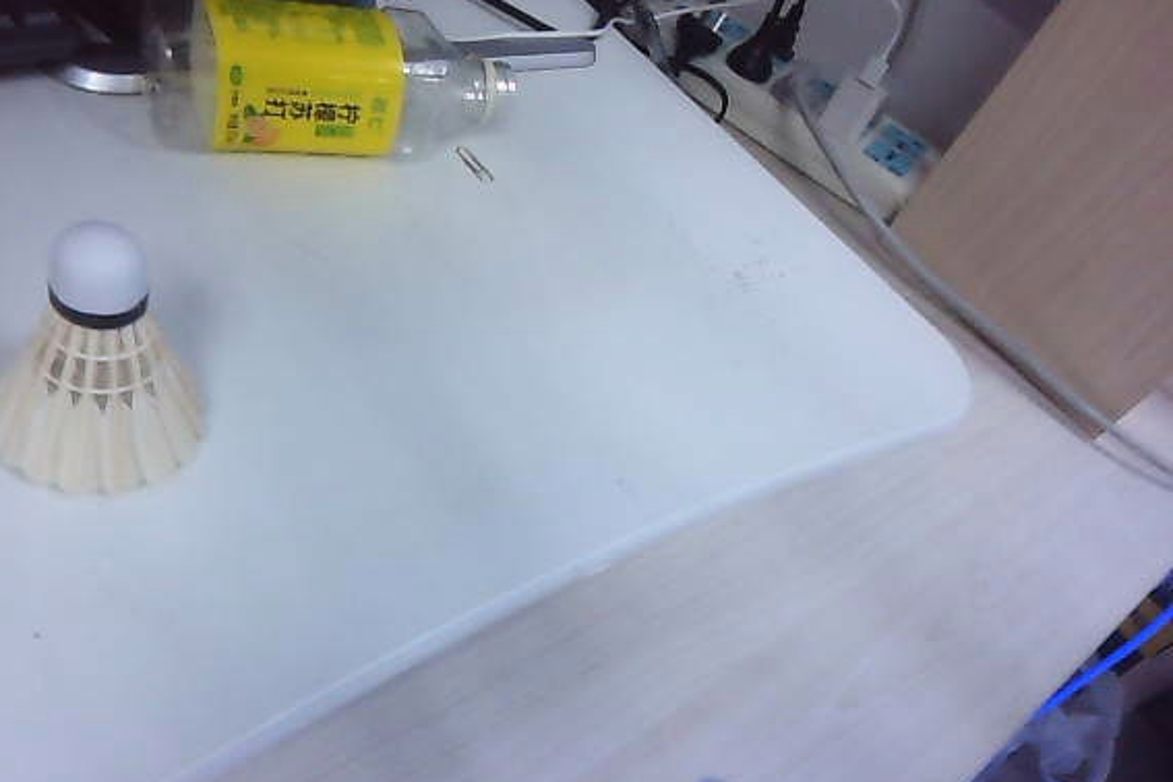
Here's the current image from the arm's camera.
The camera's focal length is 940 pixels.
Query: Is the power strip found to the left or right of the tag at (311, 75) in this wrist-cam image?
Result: right
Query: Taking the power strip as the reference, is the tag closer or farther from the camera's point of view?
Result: closer
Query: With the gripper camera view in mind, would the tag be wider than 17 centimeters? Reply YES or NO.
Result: NO
